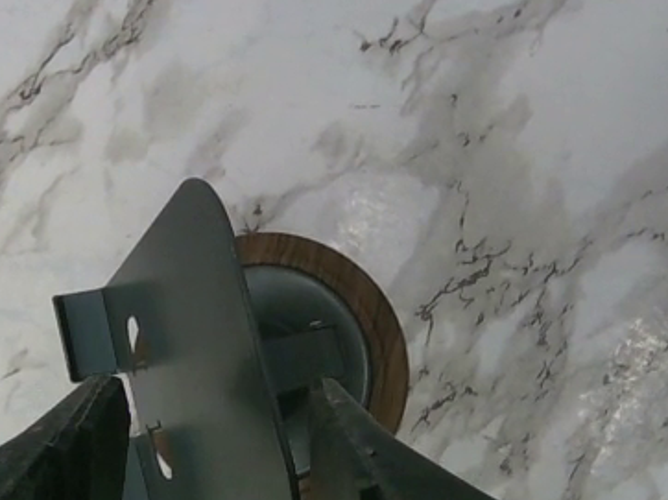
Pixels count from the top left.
What depth does the camera see point 543,406 at? Tell me briefly.
Answer: Roughly 23.4 cm.
Need depth of point 547,174 from the camera. Tell me briefly.
Answer: 24.2 cm.
Taking 41 cm as the threshold, is point 416,135 beyond it from the camera? (Y/N)
Answer: N
How far from point 436,170 is point 513,113? Tell me briefly.
Answer: roughly 3.0 cm
What distance separates point 397,312 from the camera? Answer in a sentence.
Answer: It's roughly 24.3 cm from the lens.
What's the depth of point 513,113 in this frame? Tell me briefly.
Answer: Roughly 24.6 cm.
How far off is point 436,170 from whoever took this picture? Answer in a sentence.
Answer: The depth is 24.6 cm.
Any idea how far point 397,312 is from point 416,135? Answer in a sentence.
Answer: That's roughly 5.9 cm.
